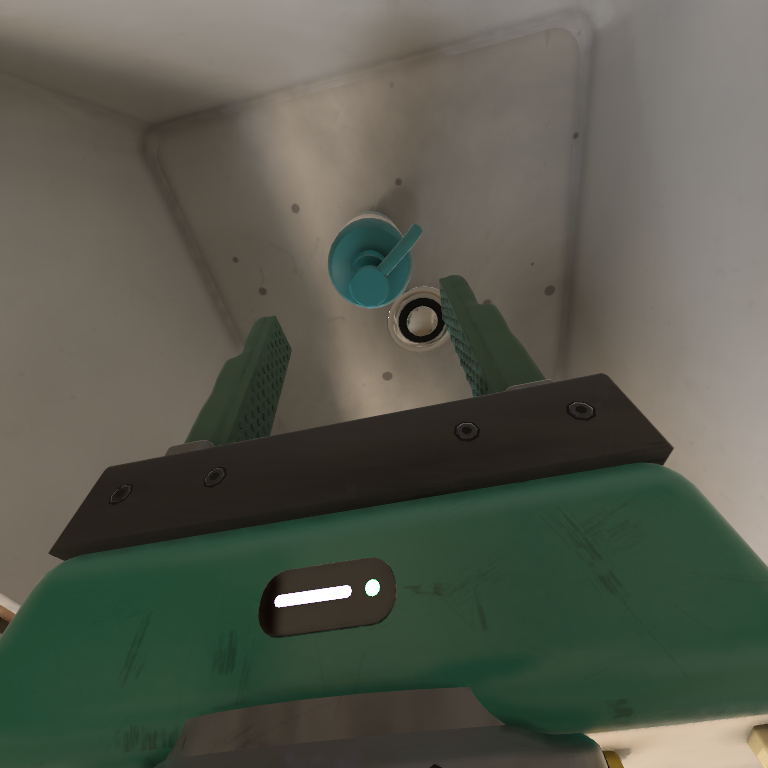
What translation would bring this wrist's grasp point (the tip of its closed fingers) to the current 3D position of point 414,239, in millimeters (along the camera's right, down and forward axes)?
(29, -55, 45)

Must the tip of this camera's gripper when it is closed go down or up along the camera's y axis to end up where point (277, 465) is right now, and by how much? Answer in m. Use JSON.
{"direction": "down", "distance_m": 0.047}

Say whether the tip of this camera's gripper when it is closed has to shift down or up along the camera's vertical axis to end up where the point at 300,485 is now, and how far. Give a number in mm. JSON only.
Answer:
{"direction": "down", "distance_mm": 50}

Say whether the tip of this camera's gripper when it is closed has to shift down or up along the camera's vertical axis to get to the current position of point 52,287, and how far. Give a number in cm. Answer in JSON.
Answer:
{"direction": "up", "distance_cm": 3.5}

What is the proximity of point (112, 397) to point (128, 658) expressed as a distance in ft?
0.904

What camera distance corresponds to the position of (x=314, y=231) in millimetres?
369

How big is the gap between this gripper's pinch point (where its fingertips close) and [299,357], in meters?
0.318

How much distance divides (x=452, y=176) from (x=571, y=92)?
12.8 centimetres

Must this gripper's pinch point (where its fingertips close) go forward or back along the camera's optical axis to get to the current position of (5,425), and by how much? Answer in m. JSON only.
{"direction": "forward", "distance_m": 0.038}

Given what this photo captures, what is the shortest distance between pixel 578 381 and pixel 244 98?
0.397 m

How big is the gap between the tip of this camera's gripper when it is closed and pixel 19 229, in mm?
242

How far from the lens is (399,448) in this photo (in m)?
0.061

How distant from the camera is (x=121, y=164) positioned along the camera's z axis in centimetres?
29.7

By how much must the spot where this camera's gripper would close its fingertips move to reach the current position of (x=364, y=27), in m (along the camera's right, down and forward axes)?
(-0.004, -0.230, 0.088)

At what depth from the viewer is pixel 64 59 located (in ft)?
0.647

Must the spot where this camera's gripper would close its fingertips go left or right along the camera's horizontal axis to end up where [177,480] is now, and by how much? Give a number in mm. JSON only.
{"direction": "left", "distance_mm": 32}

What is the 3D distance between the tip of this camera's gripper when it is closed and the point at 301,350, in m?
0.312

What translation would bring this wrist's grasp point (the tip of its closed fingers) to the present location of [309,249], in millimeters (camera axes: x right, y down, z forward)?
(-76, -126, 229)

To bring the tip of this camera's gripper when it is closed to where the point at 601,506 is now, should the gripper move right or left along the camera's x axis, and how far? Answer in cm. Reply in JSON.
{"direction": "right", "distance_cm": 4.1}

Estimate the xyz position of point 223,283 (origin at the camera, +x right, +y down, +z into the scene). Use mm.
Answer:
(-195, -122, 395)
